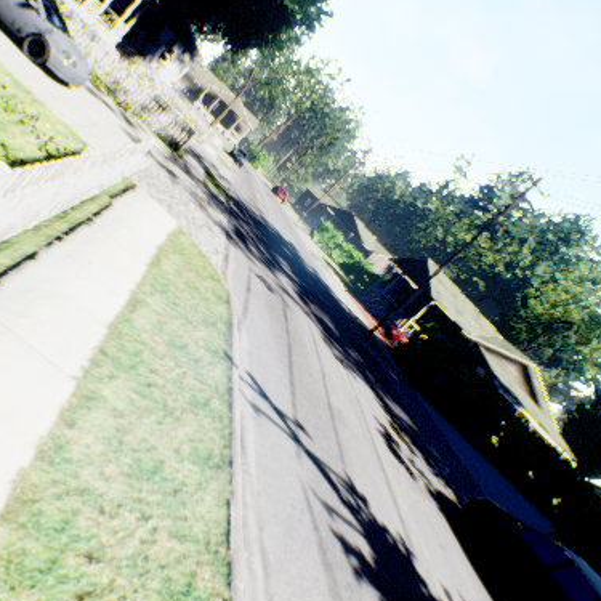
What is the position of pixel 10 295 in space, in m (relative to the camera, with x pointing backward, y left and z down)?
(-4.69, 2.76, -0.05)

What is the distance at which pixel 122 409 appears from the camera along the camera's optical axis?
4.80 meters

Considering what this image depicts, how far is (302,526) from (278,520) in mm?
488

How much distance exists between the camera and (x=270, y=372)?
31.9 feet

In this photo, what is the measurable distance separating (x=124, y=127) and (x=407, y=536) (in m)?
15.1

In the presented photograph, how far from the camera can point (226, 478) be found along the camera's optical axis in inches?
213

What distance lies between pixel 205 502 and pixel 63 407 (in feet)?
5.26

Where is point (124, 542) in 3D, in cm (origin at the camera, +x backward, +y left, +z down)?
(-363, 127, 173)

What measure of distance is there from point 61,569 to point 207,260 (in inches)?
363

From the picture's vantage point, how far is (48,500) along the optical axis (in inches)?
132

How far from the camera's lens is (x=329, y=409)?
36.3ft

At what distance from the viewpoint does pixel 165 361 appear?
628 centimetres

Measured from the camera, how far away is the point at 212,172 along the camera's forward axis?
93.2ft

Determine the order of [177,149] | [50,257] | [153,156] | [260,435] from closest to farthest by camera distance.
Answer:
[50,257] < [260,435] < [153,156] < [177,149]

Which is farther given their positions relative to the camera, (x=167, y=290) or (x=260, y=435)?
(x=167, y=290)

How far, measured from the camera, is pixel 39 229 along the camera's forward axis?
620 centimetres

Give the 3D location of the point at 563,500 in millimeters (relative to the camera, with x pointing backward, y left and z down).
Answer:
(-33352, -16206, 12444)

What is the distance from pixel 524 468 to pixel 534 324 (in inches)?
1862

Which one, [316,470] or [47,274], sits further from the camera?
[316,470]

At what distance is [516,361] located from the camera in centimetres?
4271

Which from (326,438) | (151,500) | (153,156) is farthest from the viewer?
(153,156)

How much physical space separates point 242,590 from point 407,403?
56.4 ft

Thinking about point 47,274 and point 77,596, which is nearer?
point 77,596
